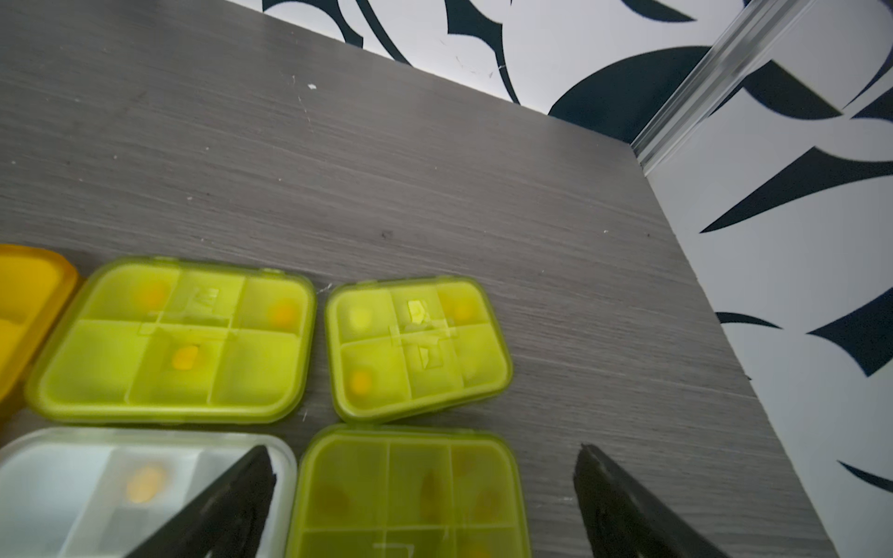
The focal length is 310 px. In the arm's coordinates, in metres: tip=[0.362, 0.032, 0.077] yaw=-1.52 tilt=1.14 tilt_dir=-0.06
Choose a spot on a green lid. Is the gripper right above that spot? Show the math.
Green lid: pixel (401, 493)
Going straight down, the gripper lands at: (412, 479)
Gap right in the image ≈ -0.004 m
Gap up in the image ≈ -0.004 m
Image right, in the arm's axes = (cos(yaw), sin(yaw)) = (cos(-1.52), sin(-1.52)) = (0.051, -0.999)
Image up, in the arm's axes = (-sin(yaw), cos(yaw)) = (0.999, 0.051)
Move = gap right × image right + gap up × image up = -0.004 × (0.051, -0.999) + (-0.004) × (0.999, 0.051) = (-0.004, 0.004) m
Target = tip + move = (0.362, 0.032) + (-0.004, 0.004) = (0.358, 0.036) m
Distance to move = √((-0.004)² + 0.004²) = 0.006 m
Lined up (within 0.02 m)? 0.006 < 0.02, so yes
